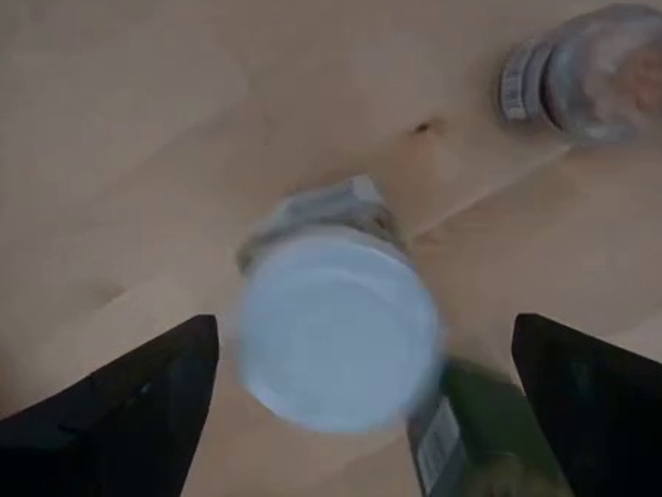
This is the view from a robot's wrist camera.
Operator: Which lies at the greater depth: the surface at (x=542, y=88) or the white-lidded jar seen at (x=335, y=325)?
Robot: The surface at (x=542, y=88) is farther.
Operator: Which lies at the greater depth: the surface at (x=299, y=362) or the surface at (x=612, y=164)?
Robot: The surface at (x=612, y=164) is farther.
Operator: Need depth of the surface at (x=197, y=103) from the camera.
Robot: I'd say 19 cm.
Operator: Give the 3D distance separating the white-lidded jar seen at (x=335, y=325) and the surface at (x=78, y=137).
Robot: About 16 cm apart.
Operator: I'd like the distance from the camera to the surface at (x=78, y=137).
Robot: It's about 20 cm away.
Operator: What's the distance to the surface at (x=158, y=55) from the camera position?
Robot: Looks like 19 cm.
